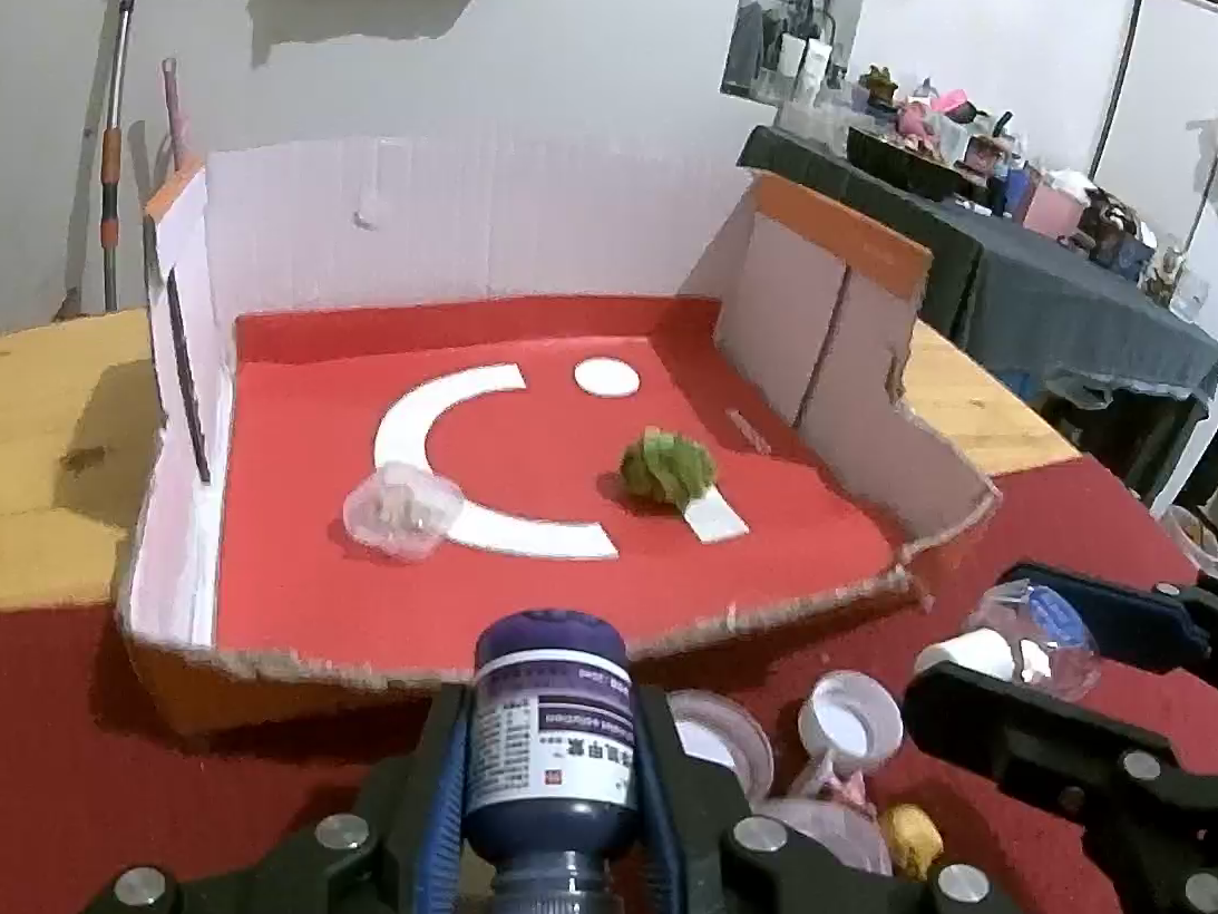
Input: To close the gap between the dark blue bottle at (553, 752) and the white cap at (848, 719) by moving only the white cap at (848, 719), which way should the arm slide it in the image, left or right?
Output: Left
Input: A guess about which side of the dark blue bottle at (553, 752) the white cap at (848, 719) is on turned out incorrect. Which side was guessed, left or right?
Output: Left
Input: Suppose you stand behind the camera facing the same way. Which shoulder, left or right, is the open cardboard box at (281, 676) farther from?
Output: Right
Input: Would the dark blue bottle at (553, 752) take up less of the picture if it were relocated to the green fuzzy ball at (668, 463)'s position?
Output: Yes
